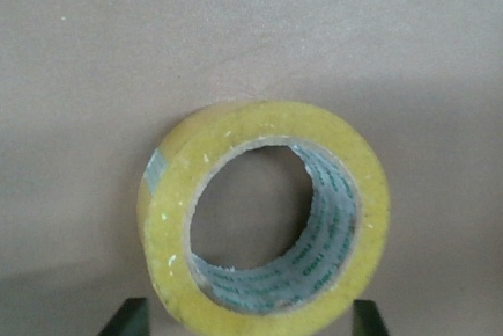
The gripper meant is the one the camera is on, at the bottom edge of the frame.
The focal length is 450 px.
So how far away from us is the tape located at (266, 225) in this picture (cm)? Tell me briefly.
Close to 23.7 cm.

Quick one: in the hand's frame, is the tape located at (266, 225) up or down from the tool line, and how far (cm)? Tell me briefly.
2.4 cm up in the tool frame.

how much left or right till im lined up with the tape located at (266, 225)
Answer in cm. Reply in plain English.
0.4 cm to the right to line up with the tape located at (266, 225).

